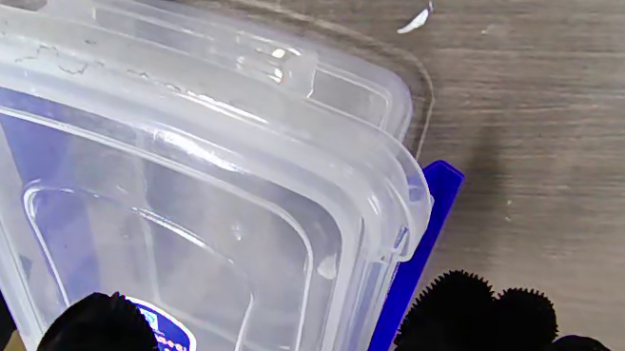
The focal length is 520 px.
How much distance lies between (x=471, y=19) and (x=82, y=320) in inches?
4.99

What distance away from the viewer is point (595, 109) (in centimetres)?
15.4

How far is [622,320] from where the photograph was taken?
0.614 ft

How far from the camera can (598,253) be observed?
0.176 metres

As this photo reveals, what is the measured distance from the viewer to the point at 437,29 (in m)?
0.158

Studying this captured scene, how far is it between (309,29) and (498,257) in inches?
4.12

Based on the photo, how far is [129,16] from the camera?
0.597 feet

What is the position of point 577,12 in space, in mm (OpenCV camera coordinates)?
(68, -41, 143)

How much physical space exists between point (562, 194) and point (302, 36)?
0.321ft

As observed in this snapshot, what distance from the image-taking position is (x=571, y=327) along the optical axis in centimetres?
19.7

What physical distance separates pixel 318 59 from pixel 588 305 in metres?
0.131

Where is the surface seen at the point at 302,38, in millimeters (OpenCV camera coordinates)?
(-3, -43, 175)

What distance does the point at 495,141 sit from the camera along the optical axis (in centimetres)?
17.0

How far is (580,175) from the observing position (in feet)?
0.542

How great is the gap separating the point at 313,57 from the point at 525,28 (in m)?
0.061

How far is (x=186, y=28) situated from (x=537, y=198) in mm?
128

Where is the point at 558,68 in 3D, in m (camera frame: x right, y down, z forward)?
(0.068, -0.029, 0.152)

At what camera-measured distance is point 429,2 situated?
0.155 metres
